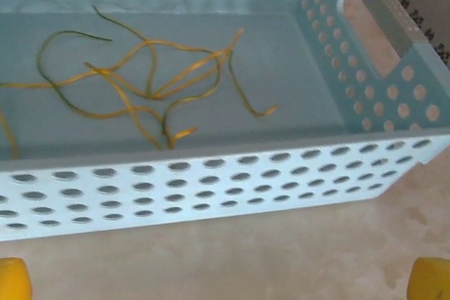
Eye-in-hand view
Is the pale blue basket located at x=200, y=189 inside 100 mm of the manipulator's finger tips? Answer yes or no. Yes.
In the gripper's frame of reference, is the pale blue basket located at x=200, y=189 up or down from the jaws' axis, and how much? Down: 28 mm.
